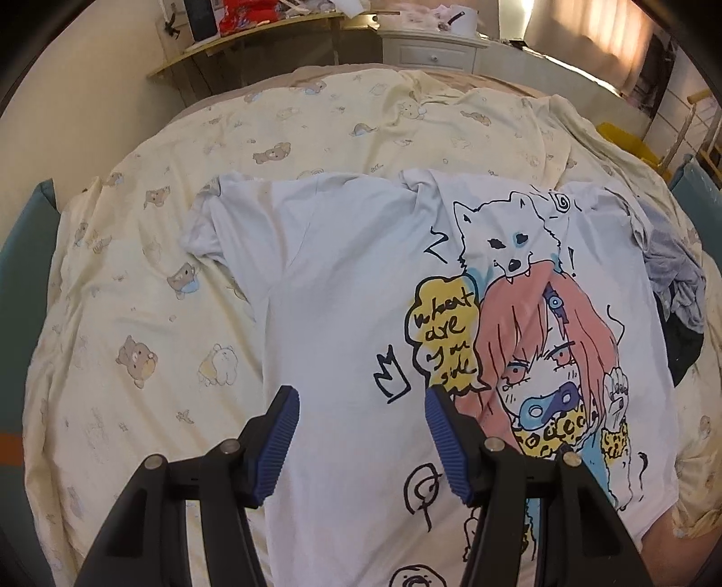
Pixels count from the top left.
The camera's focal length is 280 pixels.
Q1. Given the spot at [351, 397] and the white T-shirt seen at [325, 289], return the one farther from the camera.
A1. the white T-shirt seen at [325, 289]

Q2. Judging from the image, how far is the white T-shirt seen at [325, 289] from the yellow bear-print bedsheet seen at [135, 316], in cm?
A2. 26.1 cm

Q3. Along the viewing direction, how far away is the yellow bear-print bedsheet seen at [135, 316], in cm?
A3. 27.2 cm

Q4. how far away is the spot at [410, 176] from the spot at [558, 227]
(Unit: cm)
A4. 21.6 cm

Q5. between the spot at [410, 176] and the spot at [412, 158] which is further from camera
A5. the spot at [412, 158]

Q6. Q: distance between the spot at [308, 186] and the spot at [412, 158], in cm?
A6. 16.9 cm

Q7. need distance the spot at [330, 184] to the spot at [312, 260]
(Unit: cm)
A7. 11.8 cm

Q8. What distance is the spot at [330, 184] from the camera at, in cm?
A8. 33.7 cm

